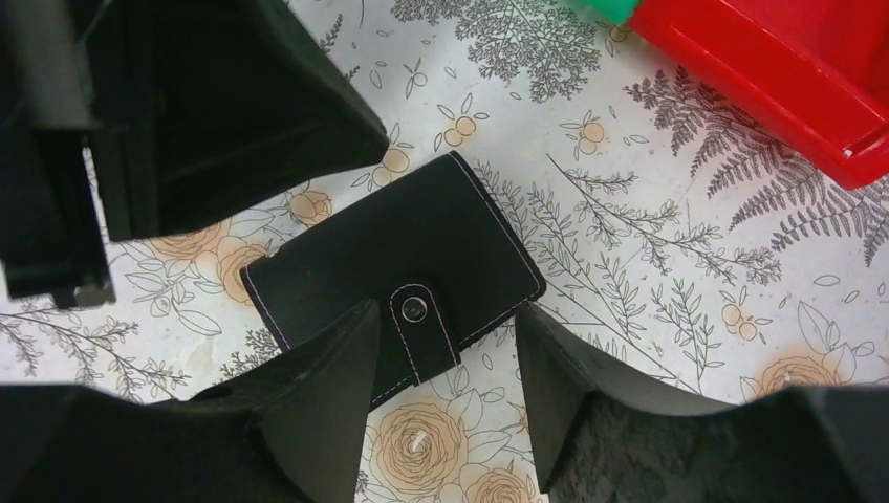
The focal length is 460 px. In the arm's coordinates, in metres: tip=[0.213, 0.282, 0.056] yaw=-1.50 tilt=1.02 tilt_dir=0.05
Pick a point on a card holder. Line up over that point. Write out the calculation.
Card holder: pixel (420, 250)
Where the gripper would land: (445, 314)
Gap right in the image ~ -0.010 m
Gap up in the image ~ 0.026 m
Image right, in the arm's axes = (cos(yaw), sin(yaw)) = (cos(-1.50), sin(-1.50)) = (0.071, -0.997)
Image up, in the arm's axes = (-sin(yaw), cos(yaw)) = (0.997, 0.071)
Move = gap right * image right + gap up * image up = -0.010 * (0.071, -0.997) + 0.026 * (0.997, 0.071) = (0.025, 0.012) m
New position = tip + move = (0.213, 0.282) + (0.025, 0.012) = (0.238, 0.294) m
Length of the move = sqrt(0.025**2 + 0.012**2) = 0.028 m
Lined up before the move (within 0.02 m)? 0.028 >= 0.02, so no
